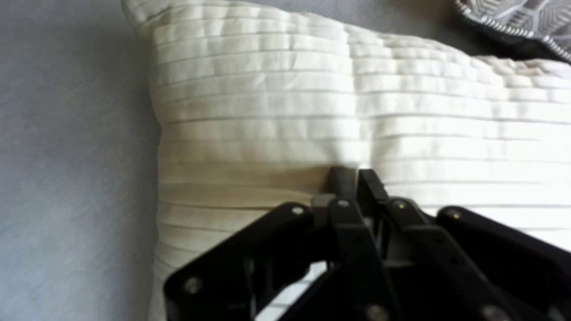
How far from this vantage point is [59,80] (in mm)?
276

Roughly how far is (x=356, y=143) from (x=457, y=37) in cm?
27.9

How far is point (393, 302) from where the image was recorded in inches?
2.83

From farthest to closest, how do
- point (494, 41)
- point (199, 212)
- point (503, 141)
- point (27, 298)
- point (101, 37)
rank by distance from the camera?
point (494, 41) > point (101, 37) > point (27, 298) > point (503, 141) > point (199, 212)

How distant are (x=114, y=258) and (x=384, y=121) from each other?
0.228 meters

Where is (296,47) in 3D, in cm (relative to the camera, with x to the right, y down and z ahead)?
(0.5, -6.4, 18.4)

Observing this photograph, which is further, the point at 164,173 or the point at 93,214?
the point at 93,214

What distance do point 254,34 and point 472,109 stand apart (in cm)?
14.0

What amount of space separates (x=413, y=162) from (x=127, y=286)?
232mm

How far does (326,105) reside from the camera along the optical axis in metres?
0.178

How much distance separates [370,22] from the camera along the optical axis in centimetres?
35.8

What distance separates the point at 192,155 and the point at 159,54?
61 mm

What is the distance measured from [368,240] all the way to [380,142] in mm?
96

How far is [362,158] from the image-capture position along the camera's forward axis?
17.9cm

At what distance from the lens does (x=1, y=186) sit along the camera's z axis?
0.256m

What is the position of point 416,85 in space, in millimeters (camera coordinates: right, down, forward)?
(76, -45, 195)

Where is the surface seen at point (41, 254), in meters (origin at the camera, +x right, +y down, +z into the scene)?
(-0.190, 0.072, 0.252)

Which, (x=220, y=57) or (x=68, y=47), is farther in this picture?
(x=68, y=47)

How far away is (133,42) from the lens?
0.293m

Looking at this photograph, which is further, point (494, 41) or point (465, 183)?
point (494, 41)

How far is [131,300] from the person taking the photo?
25.7 centimetres

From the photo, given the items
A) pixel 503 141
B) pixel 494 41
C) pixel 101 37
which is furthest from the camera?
pixel 494 41

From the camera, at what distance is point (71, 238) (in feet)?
0.841
